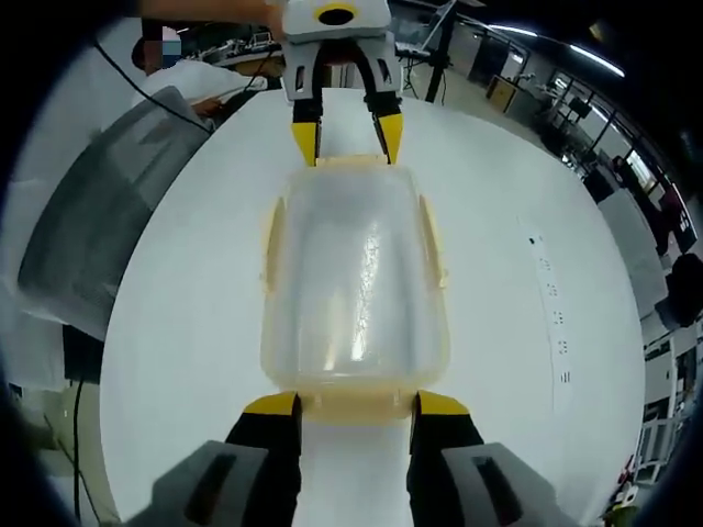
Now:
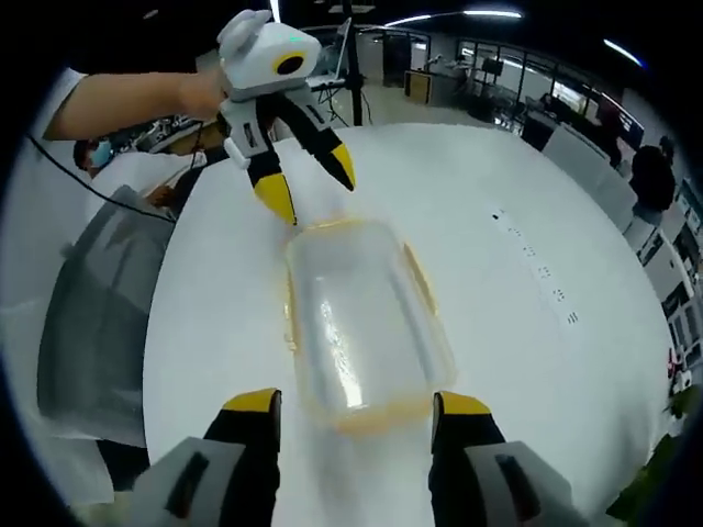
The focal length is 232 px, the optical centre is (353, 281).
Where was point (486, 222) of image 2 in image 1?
[519, 242]
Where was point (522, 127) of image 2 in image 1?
[586, 175]
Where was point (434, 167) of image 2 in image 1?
[488, 167]
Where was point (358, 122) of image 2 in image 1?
[430, 99]
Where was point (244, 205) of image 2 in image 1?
[283, 135]
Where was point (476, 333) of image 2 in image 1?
[466, 348]
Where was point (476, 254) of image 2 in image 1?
[498, 268]
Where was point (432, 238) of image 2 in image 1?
[460, 233]
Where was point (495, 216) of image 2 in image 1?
[532, 240]
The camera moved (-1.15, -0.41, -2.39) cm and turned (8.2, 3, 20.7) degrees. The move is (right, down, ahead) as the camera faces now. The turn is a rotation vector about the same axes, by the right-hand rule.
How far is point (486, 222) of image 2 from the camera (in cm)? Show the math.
Same point in image 1: (519, 242)
Lens distortion: too large to triangulate
Depth ≈ 32.4 cm
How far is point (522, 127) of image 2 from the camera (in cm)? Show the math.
Same point in image 1: (586, 175)
Lens distortion: too large to triangulate
Depth ≈ 260.8 cm
